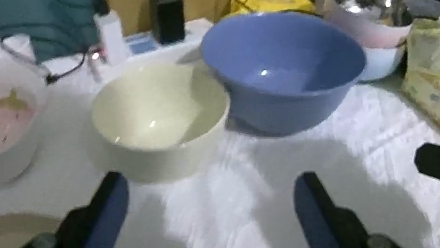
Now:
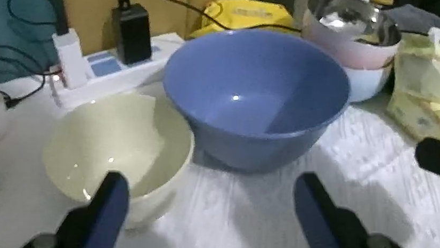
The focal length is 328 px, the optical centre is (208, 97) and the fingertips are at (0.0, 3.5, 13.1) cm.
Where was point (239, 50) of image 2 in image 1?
[267, 30]
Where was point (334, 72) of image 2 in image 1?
[354, 49]
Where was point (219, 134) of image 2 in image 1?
[253, 93]
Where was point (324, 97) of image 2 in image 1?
[344, 71]
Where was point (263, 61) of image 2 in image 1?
[289, 39]
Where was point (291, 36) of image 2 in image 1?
[313, 19]
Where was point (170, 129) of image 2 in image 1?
[206, 96]
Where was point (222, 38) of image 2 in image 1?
[251, 19]
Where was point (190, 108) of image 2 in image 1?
[228, 73]
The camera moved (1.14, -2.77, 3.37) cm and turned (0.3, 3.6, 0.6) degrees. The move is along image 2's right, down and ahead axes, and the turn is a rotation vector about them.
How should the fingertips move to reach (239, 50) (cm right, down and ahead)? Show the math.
Same point in image 1: (267, 30)
Lens distortion: too large to triangulate
Depth by eye ≈ 34.5 cm
Right of the camera = (x - centre x) * depth / focal length = (239 - 208) * 34.5 / 328 = 3.3 cm
Down from the camera = (y - centre y) * depth / focal length = (50 - 97) * 34.5 / 328 = -4.9 cm
From the fingertips = (right, down, depth) - fingertips = (3.3, -4.9, 34.5) - (0.0, 3.5, 13.1) = (3.3, -8.4, 21.4) cm
Would the fingertips close on that exact spot? no
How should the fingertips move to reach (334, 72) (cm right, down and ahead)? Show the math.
Same point in image 1: (354, 49)
Lens distortion: too large to triangulate
Depth by eye ≈ 29.6 cm
Right of the camera ≈ 12.1 cm
Down from the camera ≈ -2.4 cm
From the fingertips = (right, down, depth) - fingertips = (12.1, -2.4, 29.6) - (0.0, 3.5, 13.1) = (12.1, -5.9, 16.5) cm
Would the fingertips close on that exact spot? no
